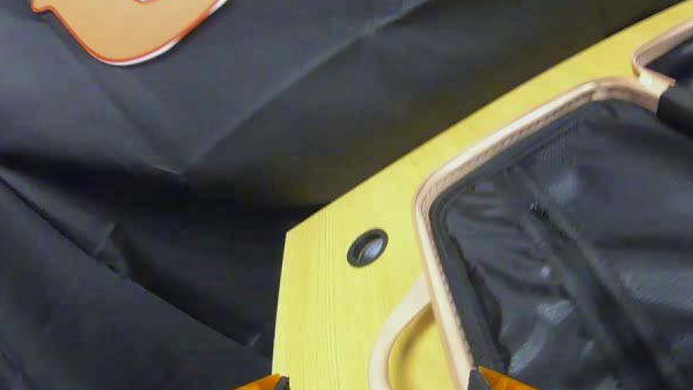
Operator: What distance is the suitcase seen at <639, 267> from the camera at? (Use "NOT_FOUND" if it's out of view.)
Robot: Roughly 16.1 centimetres from the viewpoint.
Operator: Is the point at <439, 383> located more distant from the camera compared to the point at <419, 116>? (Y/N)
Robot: N
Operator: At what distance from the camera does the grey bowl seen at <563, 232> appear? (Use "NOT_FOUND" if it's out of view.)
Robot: NOT_FOUND
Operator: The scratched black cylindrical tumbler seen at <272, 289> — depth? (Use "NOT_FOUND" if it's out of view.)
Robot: NOT_FOUND
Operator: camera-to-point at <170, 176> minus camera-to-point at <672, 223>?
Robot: The gap is 32.5 centimetres.
